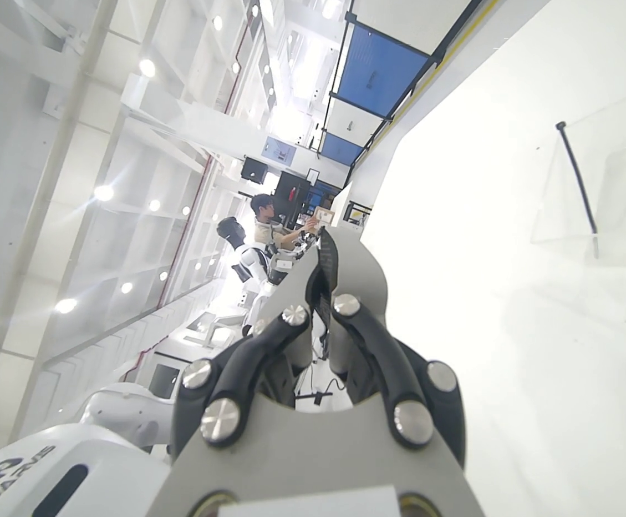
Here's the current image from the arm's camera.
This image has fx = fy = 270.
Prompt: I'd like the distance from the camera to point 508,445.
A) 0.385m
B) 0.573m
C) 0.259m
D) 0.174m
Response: D) 0.174m

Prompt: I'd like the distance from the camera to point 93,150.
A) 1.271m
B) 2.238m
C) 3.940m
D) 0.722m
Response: C) 3.940m

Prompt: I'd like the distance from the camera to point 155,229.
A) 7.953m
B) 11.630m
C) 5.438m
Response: C) 5.438m

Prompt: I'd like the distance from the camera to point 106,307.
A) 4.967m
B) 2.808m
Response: A) 4.967m

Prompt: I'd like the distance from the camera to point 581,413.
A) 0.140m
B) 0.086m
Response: A) 0.140m

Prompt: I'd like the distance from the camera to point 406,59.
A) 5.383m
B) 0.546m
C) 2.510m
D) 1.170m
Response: C) 2.510m

